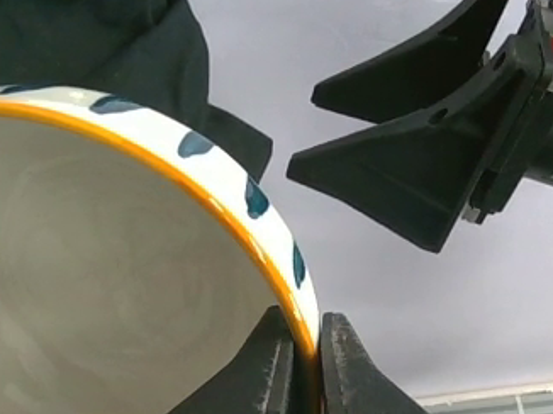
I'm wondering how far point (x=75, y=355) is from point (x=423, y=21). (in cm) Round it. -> 45 cm
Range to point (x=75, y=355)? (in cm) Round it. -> 17 cm
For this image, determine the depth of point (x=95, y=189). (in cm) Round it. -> 15 cm
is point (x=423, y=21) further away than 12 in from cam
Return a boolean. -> true
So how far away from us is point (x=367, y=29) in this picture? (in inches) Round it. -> 21 in
